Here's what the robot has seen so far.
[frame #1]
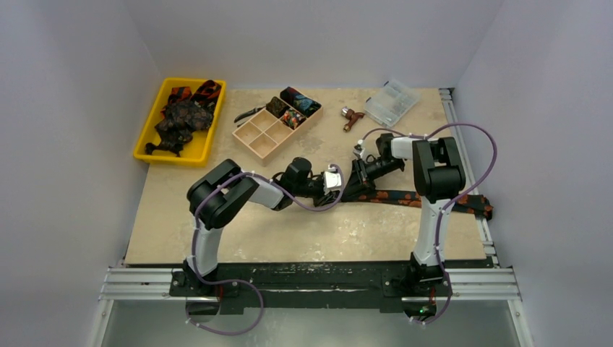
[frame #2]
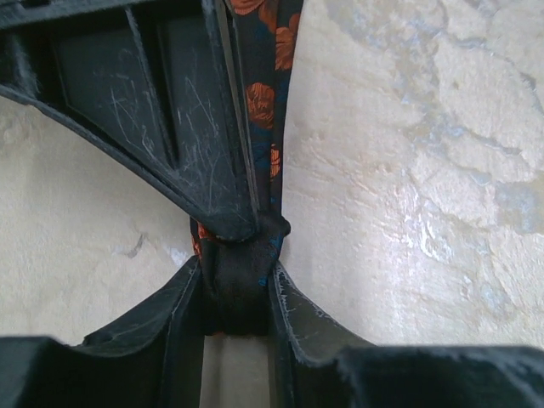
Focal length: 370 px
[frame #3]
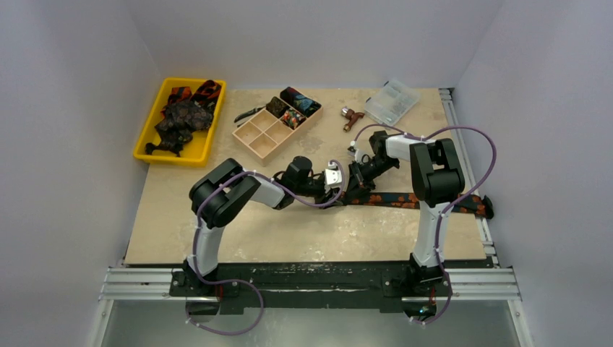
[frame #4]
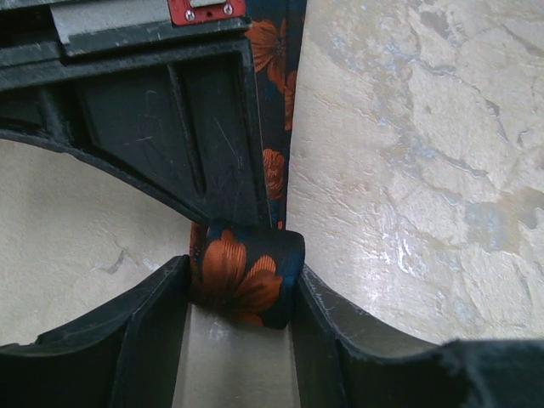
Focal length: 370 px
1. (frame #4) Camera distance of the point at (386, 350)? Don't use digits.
Six centimetres.
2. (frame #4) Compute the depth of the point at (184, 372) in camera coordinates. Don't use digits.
Fourteen centimetres.
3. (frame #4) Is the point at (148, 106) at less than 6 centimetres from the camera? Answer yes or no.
No.
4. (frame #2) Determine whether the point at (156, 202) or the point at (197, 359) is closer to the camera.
The point at (197, 359).
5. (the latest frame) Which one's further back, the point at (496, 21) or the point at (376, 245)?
The point at (496, 21).
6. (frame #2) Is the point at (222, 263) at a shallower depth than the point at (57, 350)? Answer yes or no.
No.
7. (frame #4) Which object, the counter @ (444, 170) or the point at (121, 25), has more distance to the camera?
The counter @ (444, 170).
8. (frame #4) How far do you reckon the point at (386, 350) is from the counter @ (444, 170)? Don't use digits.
Fourteen centimetres.
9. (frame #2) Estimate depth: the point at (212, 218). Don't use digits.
Twelve centimetres.
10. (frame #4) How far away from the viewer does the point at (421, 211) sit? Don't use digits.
Eighteen centimetres.
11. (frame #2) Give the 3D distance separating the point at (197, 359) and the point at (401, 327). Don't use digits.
Eight centimetres.
